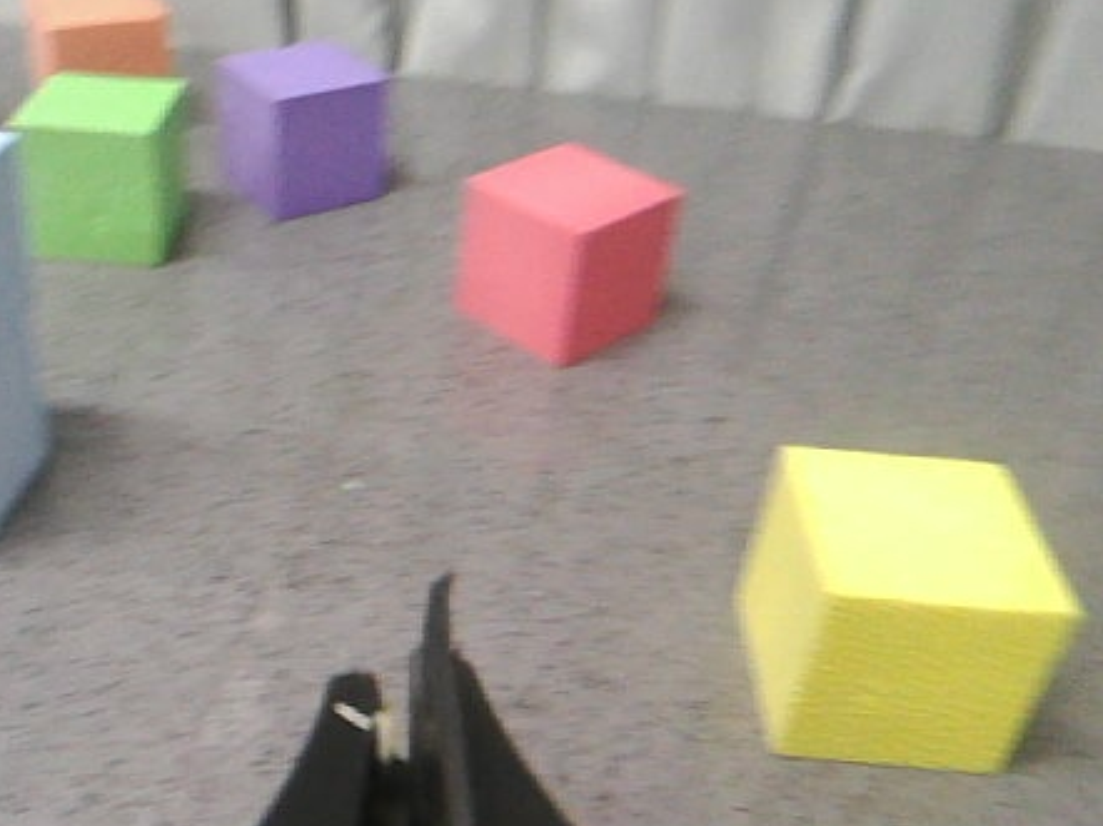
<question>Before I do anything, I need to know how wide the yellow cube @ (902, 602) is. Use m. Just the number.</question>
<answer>0.097</answer>
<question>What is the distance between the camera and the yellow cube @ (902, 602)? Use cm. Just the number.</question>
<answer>29.7</answer>
